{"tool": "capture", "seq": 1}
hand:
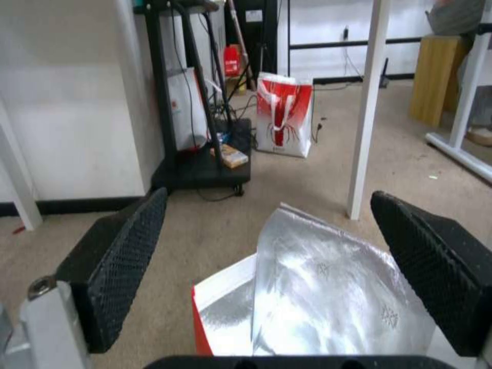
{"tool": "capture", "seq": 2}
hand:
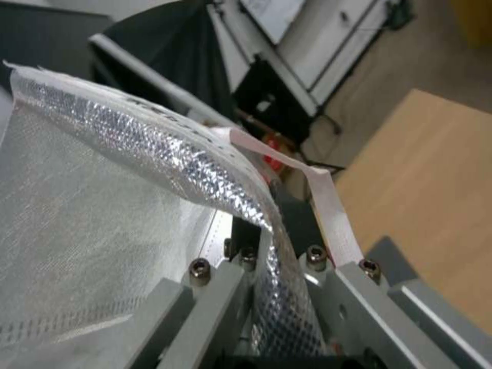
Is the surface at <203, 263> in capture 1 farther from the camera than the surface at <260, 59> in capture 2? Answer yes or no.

no

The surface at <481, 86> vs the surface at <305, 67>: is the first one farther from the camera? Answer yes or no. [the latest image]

no

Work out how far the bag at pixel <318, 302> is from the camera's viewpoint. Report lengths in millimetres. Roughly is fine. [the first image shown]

around 386 millimeters

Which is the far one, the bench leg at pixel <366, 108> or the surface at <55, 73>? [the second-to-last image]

the surface at <55, 73>

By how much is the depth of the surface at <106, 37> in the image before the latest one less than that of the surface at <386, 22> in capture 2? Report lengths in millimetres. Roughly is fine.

1687 millimeters

